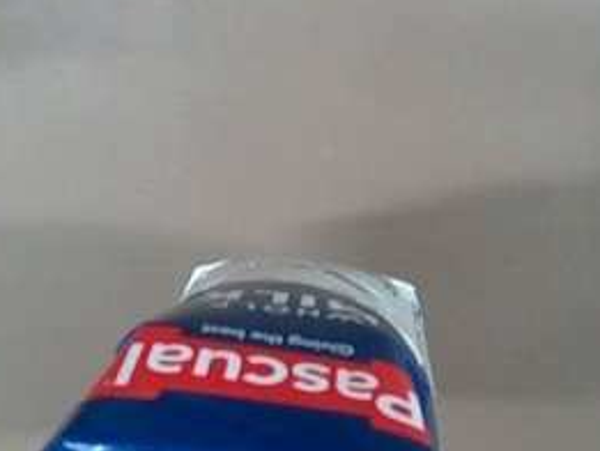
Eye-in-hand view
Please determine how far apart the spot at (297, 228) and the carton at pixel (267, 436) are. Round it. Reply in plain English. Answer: Taking depth into account, the spot at (297, 228) and the carton at pixel (267, 436) are 28 centimeters apart.
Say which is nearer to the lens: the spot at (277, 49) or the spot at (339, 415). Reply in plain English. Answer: Out of the spot at (277, 49) and the spot at (339, 415), closest to the camera is the spot at (339, 415).
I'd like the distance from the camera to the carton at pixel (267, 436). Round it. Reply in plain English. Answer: The carton at pixel (267, 436) lies at roughly 12 centimeters from the camera.
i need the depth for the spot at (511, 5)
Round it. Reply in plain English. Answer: The distance between the lens and the spot at (511, 5) is 38 centimeters.
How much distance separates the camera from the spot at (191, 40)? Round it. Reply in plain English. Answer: Relative to the camera, the spot at (191, 40) sits at a depth of 39 centimeters.
